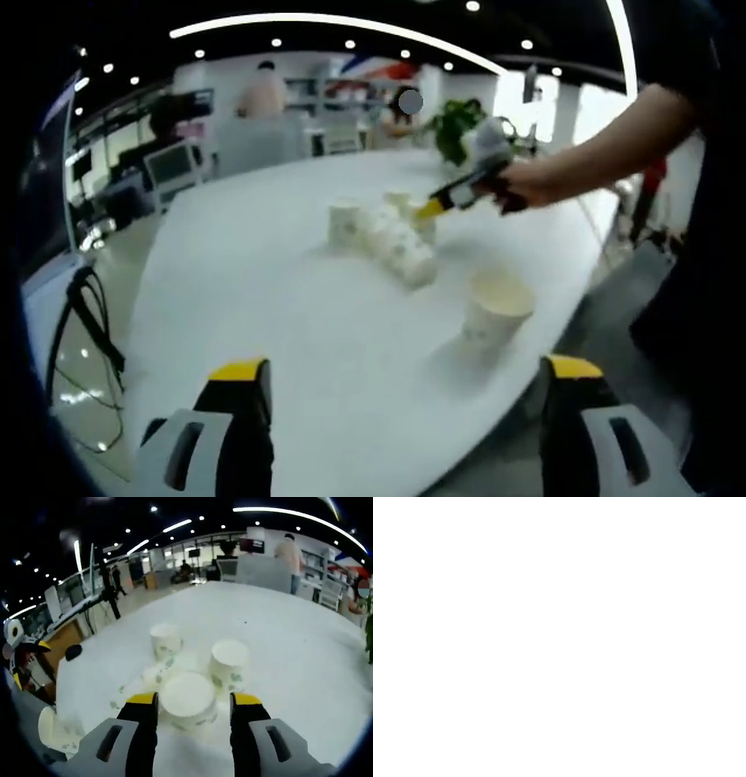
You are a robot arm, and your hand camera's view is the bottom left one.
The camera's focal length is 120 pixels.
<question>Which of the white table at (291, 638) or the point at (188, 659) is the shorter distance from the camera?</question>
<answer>point at (188, 659)</answer>
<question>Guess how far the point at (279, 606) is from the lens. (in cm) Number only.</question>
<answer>44.2</answer>
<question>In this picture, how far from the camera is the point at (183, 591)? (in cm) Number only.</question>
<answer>77.0</answer>
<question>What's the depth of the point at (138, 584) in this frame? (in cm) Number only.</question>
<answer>497.5</answer>
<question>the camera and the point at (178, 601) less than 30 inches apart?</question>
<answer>yes</answer>
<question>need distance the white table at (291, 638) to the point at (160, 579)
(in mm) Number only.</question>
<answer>4931</answer>
